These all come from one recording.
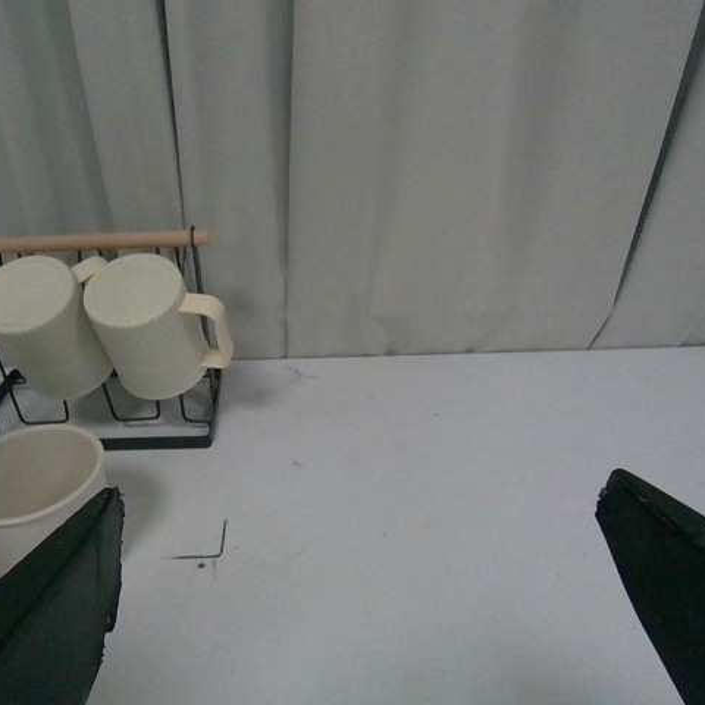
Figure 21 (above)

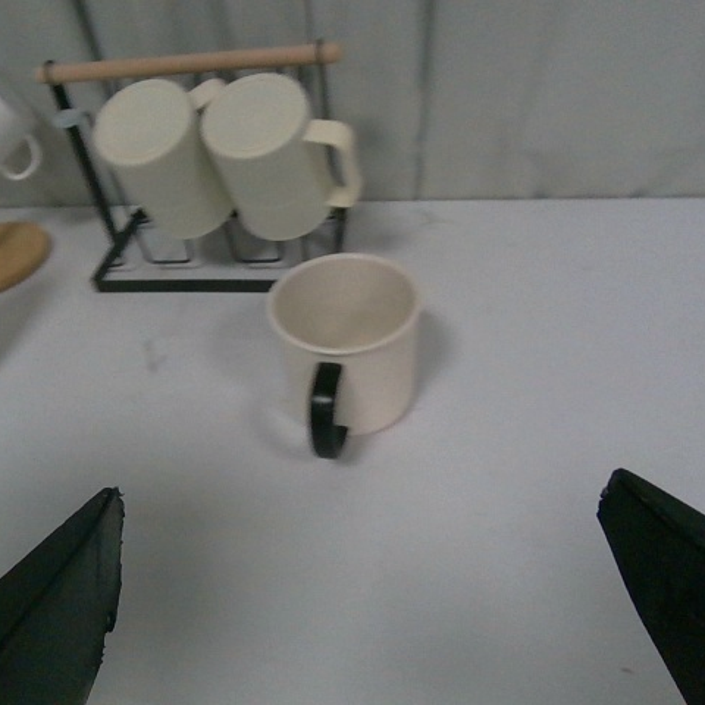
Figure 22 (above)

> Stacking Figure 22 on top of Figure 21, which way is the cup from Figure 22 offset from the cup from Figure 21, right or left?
right
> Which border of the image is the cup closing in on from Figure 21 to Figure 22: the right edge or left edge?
right edge
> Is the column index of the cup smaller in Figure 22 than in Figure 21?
no
